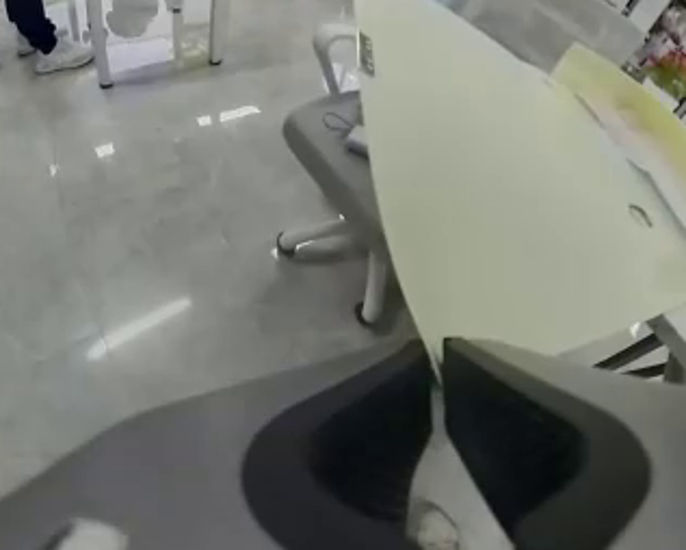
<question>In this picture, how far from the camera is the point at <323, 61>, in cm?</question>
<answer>65.5 centimeters</answer>
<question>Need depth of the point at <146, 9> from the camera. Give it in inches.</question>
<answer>58.9 inches</answer>
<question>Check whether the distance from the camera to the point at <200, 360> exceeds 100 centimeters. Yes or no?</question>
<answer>No</answer>
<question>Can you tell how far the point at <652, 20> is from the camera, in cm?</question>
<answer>136.7 centimeters</answer>
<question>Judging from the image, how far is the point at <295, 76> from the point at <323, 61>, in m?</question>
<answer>0.949 meters</answer>
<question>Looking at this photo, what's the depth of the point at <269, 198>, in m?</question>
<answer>1.074 meters</answer>
